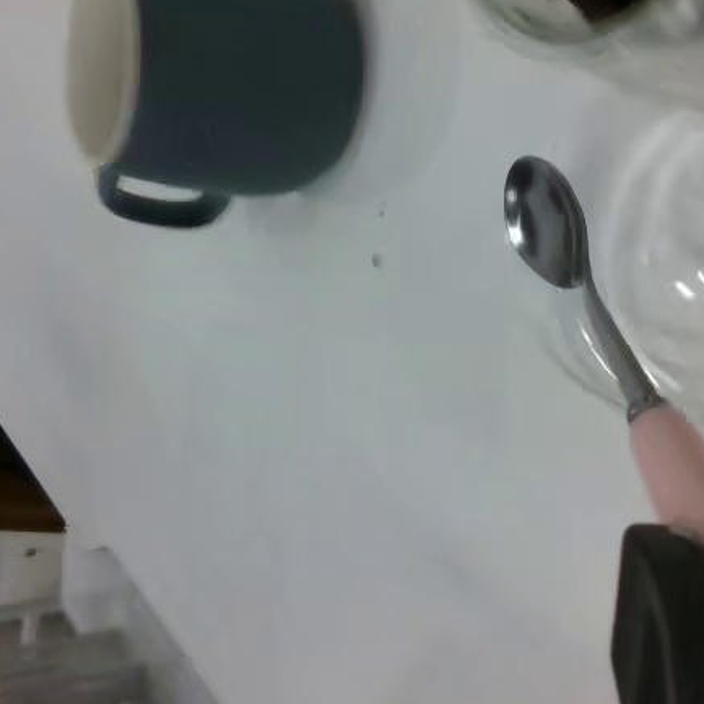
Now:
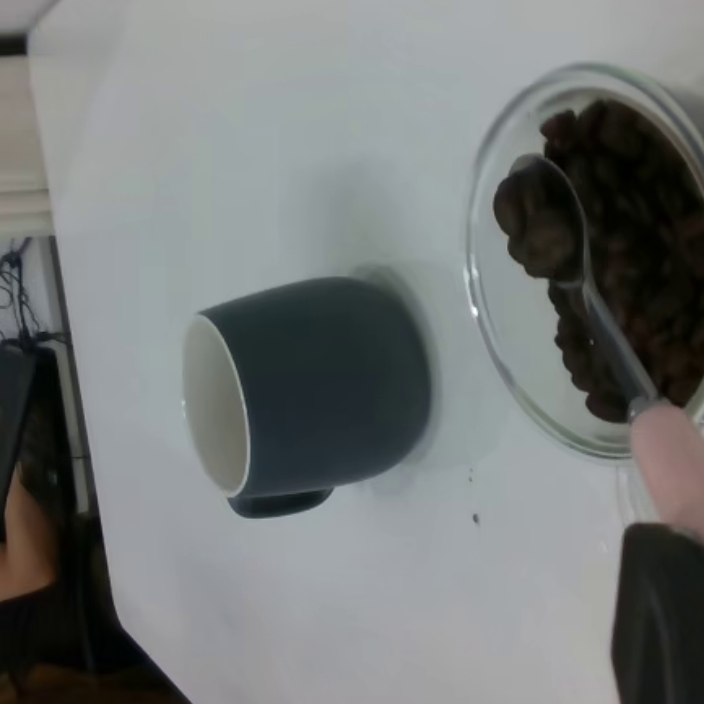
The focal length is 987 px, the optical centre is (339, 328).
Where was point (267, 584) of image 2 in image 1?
[126, 331]
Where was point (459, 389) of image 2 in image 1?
[394, 106]
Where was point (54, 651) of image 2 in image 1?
out of view
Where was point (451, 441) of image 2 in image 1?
[368, 170]
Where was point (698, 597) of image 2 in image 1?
on the gripper
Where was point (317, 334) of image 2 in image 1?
out of view
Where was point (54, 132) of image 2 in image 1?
out of view
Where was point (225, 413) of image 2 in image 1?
[113, 72]
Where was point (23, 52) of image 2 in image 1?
out of view
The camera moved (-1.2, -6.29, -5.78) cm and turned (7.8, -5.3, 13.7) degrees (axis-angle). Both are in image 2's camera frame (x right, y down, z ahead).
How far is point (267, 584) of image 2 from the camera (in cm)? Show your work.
Same point in image 1: (126, 331)
Lens distortion: small
With the camera's turn undone = (126, 331) rotated by (-7.8, 5.3, -13.7) degrees = (240, 504)
Disparity in y = 504 - 584 = -80 px
Pixels from centre = 504 - 328 = 176 px
Depth = (focal length × move down - pixels from centre × move ahead) / disparity = (987 × (-6.29) - 176 × (-5.78)) / (-80) = (-6208.23 - (-1017.28)) / (-80) = -5190.95 / (-80) = 64.9 cm
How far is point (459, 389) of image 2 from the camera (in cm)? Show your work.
Same point in image 1: (394, 106)
Lens distortion: small
With the camera's turn undone = (394, 106) rotated by (-7.8, 5.3, -13.7) degrees = (446, 224)
Disparity in y = 224 - 389 = -165 px
Pixels from centre = 224 - 328 = -104 px
Depth = (focal length × move down - pixels from centre × move ahead) / disparity = (987 × (-6.29) - (-104) × (-5.78)) / (-165) = (-6208.23 - 601.12) / (-165) = -6809.35 / (-165) = 41.3 cm
